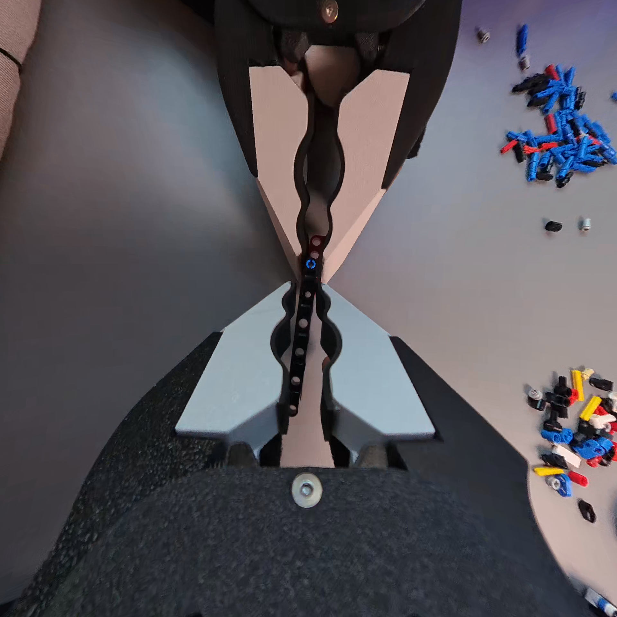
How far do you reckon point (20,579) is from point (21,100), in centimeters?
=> The vector from point (20,579) to point (21,100) has a length of 25.2cm.
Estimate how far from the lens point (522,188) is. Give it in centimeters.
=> The distance from the camera to point (522,188) comes out to 21.5cm.
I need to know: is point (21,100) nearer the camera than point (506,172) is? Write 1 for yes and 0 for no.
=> 1
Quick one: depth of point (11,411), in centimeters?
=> The range from the camera to point (11,411) is 13.3cm.
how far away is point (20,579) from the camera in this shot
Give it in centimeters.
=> Point (20,579) is at a depth of 12.8cm.
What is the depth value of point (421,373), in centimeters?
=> Point (421,373) has a depth from the camera of 7.9cm.
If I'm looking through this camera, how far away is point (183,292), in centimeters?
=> The camera sees point (183,292) at a depth of 15.5cm.
